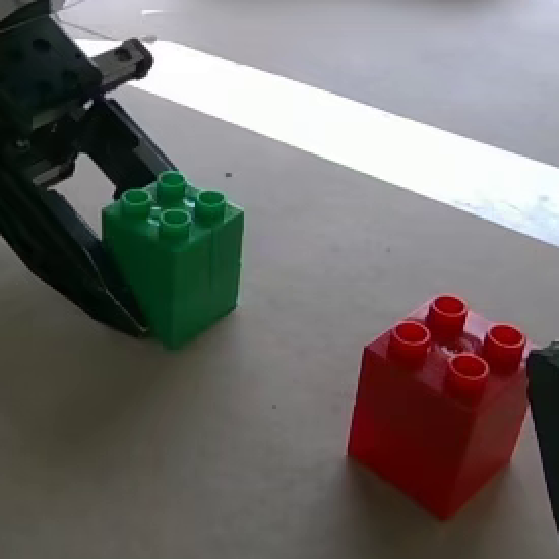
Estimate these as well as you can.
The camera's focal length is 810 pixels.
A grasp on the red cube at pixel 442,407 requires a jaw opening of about 2 in.
